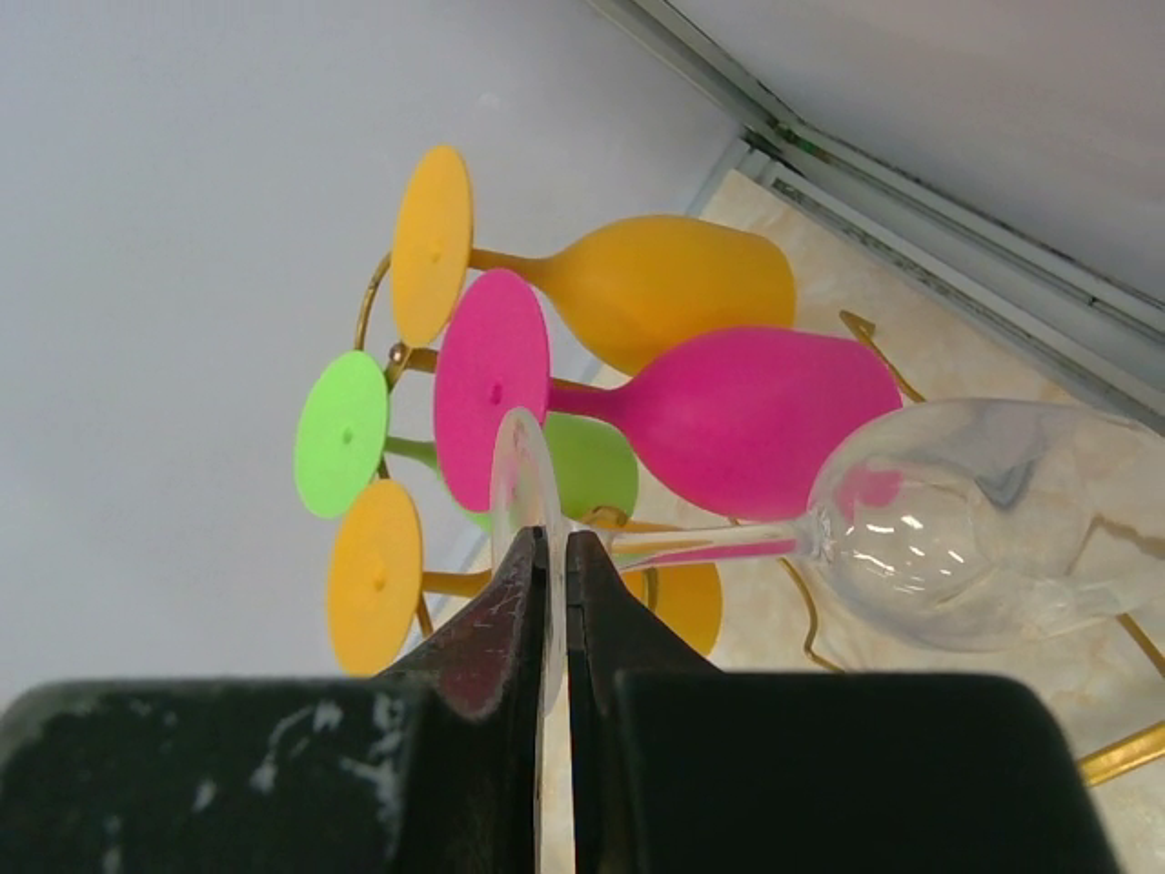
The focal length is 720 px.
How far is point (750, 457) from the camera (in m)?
0.250
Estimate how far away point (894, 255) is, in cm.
51.3
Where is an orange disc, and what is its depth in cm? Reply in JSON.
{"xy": [434, 219], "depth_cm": 26.7}
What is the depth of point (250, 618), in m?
0.772
